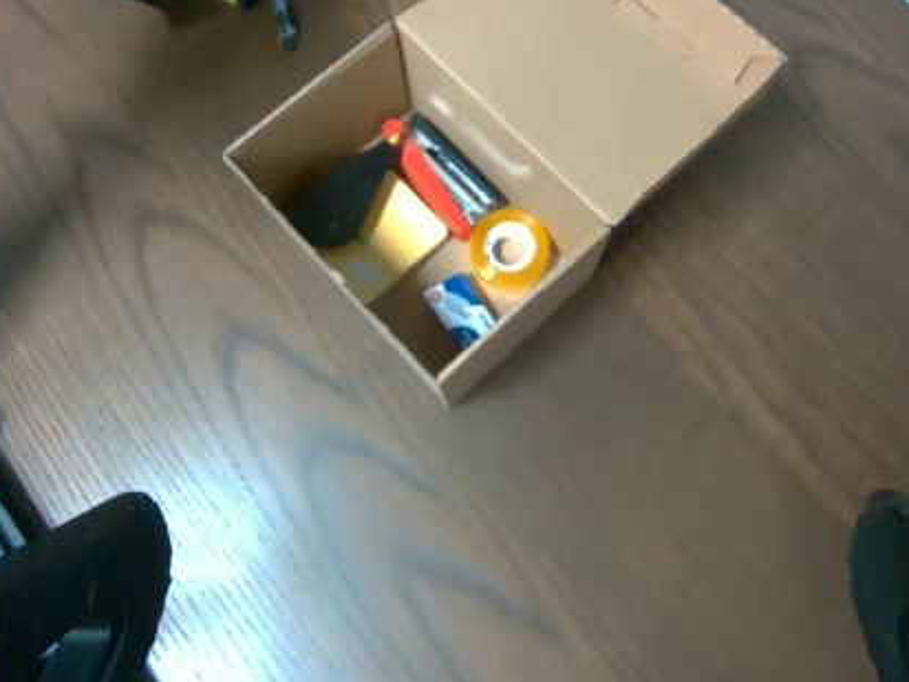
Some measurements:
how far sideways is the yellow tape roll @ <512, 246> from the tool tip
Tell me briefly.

About 0.7 centimetres right, I think.

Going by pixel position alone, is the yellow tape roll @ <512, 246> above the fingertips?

Yes.

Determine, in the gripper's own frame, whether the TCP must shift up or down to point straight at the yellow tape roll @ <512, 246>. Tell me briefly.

Shift down.

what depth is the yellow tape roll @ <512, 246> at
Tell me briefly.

50.1 centimetres.

